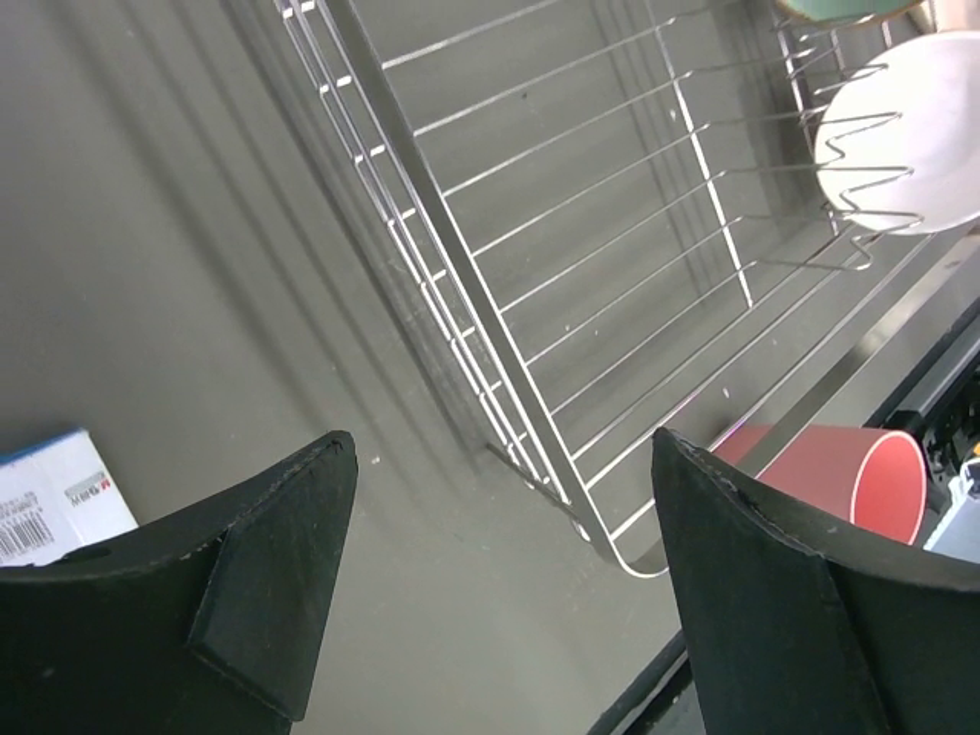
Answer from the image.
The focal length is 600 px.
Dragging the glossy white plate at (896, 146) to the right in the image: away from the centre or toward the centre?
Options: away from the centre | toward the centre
away from the centre
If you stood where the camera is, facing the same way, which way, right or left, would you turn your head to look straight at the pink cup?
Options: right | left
right
